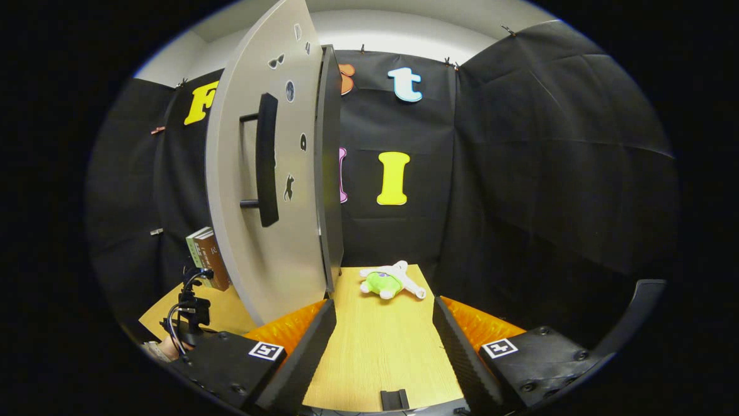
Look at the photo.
[INFO] camera proximity point (291, 80) vs the swung-out door at (273, 188): swung-out door at (273, 188)
[INFO] point (336, 144) z distance from camera (cm): 68
[INFO] spatial distance point (291, 80) to point (245, 224) (cm): 28
[INFO] depth difference (point (341, 247) farther than point (245, 224)) (cm): 65
[INFO] point (504, 133) depth from viewpoint (cm): 65
[INFO] distance from point (336, 144) to the swung-out door at (273, 188) (cm): 56
[INFO] Euclidean point (339, 335)–point (504, 133) (cm): 105
